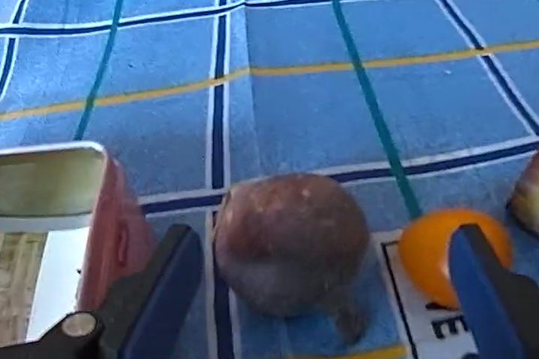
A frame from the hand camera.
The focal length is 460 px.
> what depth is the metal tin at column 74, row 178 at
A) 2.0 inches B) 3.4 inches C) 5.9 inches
C
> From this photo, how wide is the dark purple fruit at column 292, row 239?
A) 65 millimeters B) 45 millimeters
B
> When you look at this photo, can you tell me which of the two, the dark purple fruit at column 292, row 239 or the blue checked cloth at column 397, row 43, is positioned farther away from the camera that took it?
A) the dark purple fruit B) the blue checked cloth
B
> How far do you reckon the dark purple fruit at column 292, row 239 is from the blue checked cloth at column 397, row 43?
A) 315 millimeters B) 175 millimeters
B
